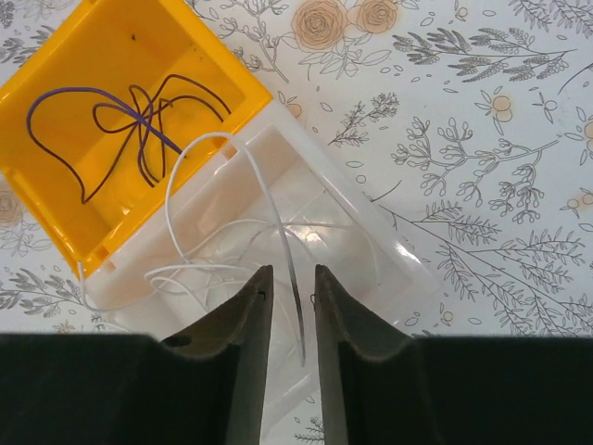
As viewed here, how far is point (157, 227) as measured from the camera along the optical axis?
190 millimetres

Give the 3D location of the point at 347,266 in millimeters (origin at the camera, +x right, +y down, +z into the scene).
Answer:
(34, 27, 244)

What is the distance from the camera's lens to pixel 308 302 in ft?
0.815

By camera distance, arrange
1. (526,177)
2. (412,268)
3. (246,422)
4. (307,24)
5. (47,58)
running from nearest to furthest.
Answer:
(246,422)
(412,268)
(47,58)
(526,177)
(307,24)

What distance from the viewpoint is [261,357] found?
122 mm

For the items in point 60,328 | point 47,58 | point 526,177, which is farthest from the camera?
point 60,328

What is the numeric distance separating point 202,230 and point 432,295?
0.160m

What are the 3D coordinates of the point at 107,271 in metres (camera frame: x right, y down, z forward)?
(-0.101, 0.024, 0.194)

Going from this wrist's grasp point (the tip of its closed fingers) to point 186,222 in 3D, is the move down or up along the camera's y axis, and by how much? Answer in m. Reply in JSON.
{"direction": "up", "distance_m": 0.022}

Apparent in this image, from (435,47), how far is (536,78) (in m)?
0.066

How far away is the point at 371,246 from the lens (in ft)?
0.789

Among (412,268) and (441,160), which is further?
(441,160)

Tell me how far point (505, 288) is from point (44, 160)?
0.329m

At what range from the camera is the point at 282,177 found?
254 mm

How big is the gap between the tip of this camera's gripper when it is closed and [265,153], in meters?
0.077

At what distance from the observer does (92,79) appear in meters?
0.236

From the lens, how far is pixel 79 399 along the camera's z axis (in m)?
0.031

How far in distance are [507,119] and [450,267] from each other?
0.338ft

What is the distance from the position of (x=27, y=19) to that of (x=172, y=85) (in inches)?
6.03

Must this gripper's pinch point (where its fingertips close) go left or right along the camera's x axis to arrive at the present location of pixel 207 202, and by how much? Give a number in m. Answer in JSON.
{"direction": "left", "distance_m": 0.048}

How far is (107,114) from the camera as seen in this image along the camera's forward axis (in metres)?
0.269

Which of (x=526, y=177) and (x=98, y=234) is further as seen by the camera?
(x=98, y=234)

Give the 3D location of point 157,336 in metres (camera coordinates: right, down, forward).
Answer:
(-0.099, 0.077, 0.255)

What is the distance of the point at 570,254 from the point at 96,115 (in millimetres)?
334

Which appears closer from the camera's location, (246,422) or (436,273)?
(246,422)

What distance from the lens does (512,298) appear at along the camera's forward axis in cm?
23.0

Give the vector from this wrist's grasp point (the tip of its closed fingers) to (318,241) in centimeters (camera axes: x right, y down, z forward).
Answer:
(1.6, -0.9, 10.0)
